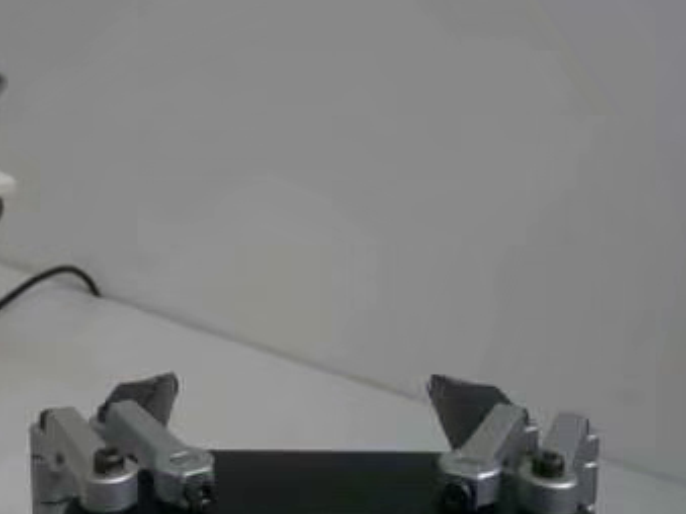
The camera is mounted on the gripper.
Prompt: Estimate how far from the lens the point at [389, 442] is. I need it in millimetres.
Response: about 493 millimetres

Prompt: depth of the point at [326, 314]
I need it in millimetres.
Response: about 585 millimetres

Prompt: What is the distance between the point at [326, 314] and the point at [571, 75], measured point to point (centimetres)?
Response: about 26.8 centimetres

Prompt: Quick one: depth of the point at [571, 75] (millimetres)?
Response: about 494 millimetres

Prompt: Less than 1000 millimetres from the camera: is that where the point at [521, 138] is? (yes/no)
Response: yes

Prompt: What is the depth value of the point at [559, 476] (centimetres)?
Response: about 15.7 centimetres

